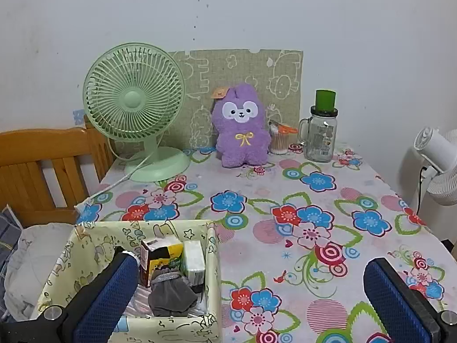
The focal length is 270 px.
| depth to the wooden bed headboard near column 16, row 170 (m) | 0.695 |
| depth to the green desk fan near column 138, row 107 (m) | 0.502 |
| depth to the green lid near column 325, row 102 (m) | 0.655 |
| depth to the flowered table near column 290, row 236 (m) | 0.466 |
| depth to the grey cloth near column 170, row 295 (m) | 0.267 |
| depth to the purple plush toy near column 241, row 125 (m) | 0.674 |
